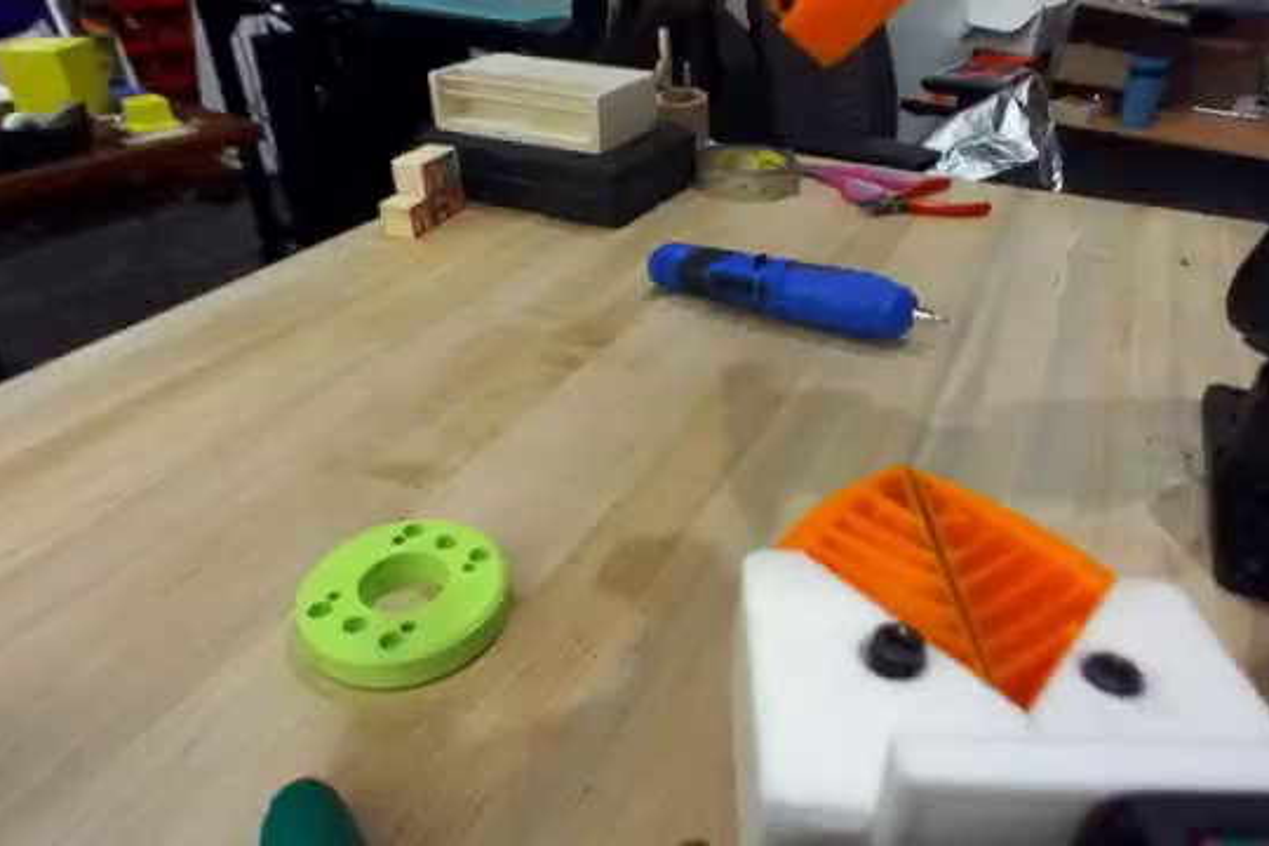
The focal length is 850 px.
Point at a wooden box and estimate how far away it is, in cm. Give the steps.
Position in the image: (534, 102)
Opposite edges: (431, 88), (655, 116)
Apparent span = √((655 − 431)² + (116 − 88)²) = 226 px
Real span ≈ 21.6 cm
Depth = focal length × real span ÷ apparent span = 850 × 21.6 ÷ 226 = 81.2 cm
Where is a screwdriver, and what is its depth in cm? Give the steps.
Position in the image: (842, 301)
Opposite edges: (788, 321), (802, 264)
Apparent span = √((802 − 788)² + (321 − 264)²) = 59 px
Real span ≈ 4.1 cm
Depth = focal length × real span ÷ apparent span = 850 × 4.1 ÷ 59 = 59.1 cm
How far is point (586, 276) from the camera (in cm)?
69.7
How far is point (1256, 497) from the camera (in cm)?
44.7
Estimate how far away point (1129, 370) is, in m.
0.58
